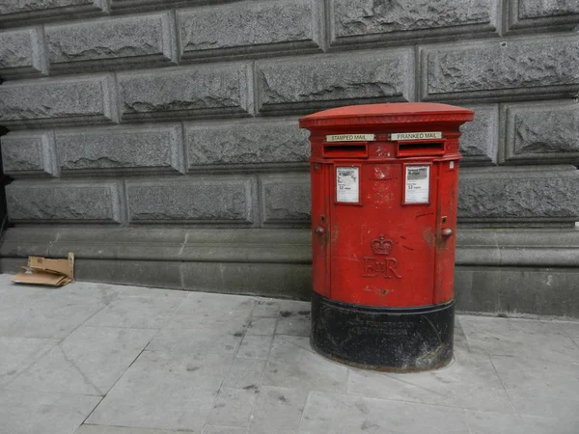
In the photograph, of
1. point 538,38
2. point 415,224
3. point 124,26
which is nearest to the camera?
point 415,224

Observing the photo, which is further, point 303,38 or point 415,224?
point 303,38

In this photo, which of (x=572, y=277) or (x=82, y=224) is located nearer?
(x=572, y=277)

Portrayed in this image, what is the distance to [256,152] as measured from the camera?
420 centimetres

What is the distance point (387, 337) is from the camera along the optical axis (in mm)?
2949

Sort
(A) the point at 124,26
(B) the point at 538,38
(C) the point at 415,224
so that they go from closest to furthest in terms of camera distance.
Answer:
(C) the point at 415,224, (B) the point at 538,38, (A) the point at 124,26

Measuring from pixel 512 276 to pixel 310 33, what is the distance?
8.47ft

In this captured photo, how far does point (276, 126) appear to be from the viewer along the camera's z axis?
13.5 feet

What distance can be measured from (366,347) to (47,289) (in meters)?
3.20

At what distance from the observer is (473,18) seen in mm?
3654

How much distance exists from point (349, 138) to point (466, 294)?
6.31 feet

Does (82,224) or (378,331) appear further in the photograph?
(82,224)

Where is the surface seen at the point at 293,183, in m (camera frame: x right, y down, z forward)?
(0.04, -0.29, 4.16)

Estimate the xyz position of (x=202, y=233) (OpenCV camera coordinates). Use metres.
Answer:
(-0.83, 0.16, 4.47)

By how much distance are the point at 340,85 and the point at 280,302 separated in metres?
1.94

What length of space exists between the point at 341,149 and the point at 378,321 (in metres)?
1.09

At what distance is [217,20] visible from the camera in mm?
4109

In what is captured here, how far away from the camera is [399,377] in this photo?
9.60 ft

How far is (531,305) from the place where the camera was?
379cm

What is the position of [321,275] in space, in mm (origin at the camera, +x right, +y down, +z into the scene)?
(215, 388, 3135)

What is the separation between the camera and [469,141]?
151 inches

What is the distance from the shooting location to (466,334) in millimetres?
3549

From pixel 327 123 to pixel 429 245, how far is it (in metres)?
0.96
